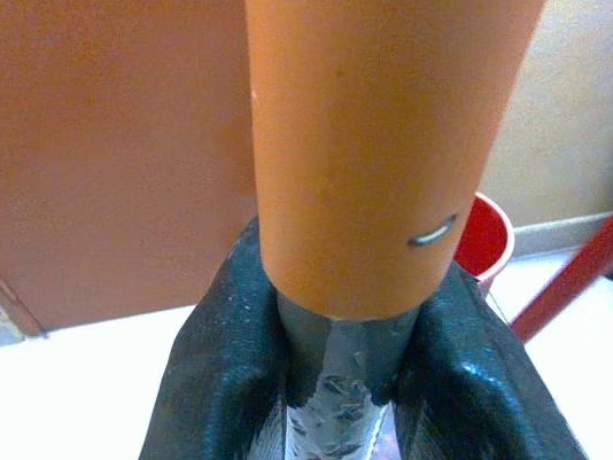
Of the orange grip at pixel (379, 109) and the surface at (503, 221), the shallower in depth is the orange grip at pixel (379, 109).
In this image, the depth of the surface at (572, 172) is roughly 943 mm.
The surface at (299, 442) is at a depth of 87 mm.
